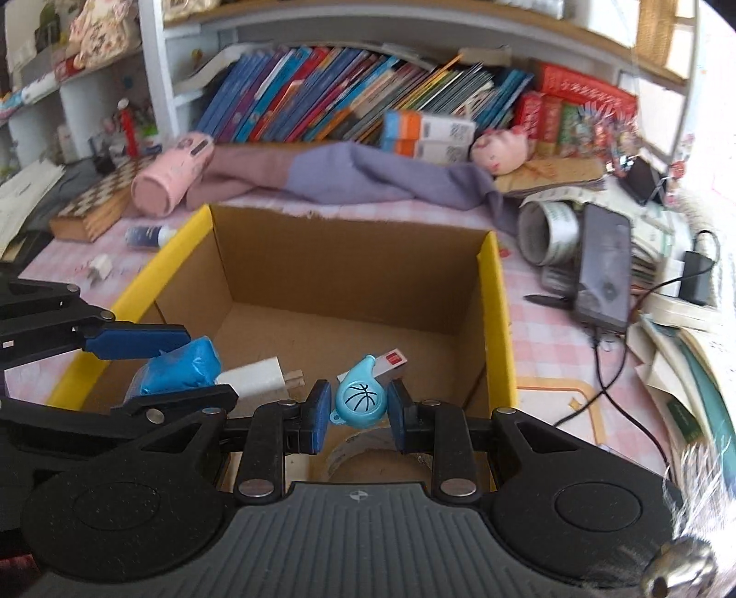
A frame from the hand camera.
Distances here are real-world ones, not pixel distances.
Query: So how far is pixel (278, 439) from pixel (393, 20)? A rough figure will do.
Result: about 736 mm
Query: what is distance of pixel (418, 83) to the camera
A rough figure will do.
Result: about 478 mm
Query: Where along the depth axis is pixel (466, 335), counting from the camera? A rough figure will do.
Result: about 264 mm
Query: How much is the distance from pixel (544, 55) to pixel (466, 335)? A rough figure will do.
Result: about 640 mm
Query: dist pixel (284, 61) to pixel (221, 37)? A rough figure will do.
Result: about 308 mm
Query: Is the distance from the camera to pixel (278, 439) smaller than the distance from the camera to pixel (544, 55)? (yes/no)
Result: yes
